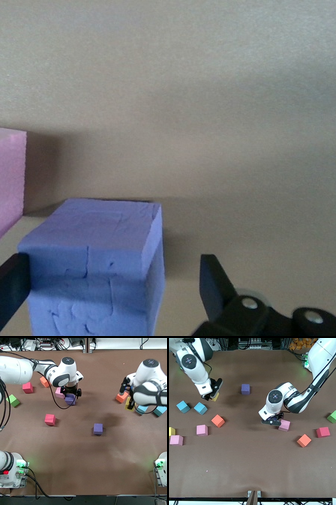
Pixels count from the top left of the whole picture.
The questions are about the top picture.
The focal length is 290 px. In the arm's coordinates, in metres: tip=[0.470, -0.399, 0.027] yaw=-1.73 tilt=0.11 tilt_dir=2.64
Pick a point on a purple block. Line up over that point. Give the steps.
Purple block: pixel (94, 268)
Going straight down, the gripper lands at: (115, 268)
Error right in the picture ≈ -0.007 m
Error up in the picture ≈ 0.015 m
Picture right, in the arm's axes = (cos(yaw), sin(yaw)) = (cos(-1.73), sin(-1.73)) = (-0.159, -0.987)
Picture up, in the arm's axes = (-sin(yaw), cos(yaw)) = (0.987, -0.159)
Move = error right × picture right + error up × picture up = -0.007 × (-0.159, -0.987) + 0.015 × (0.987, -0.159) = (0.016, 0.005) m
Target = tip + move = (0.470, -0.399) + (0.016, 0.005) = (0.486, -0.394) m
Distance to move = √(0.016² + 0.005²) = 0.017 m
Lined up before moving (within 0.02 m)? 0.017 < 0.02, so yes
